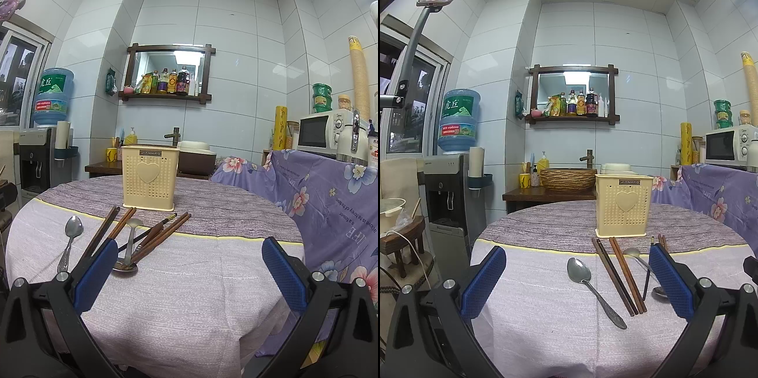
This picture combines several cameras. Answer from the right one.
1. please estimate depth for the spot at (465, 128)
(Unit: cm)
88.4
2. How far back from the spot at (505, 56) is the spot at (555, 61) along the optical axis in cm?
37.1
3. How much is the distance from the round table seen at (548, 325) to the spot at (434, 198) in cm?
107.1
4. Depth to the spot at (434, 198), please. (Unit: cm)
87.1
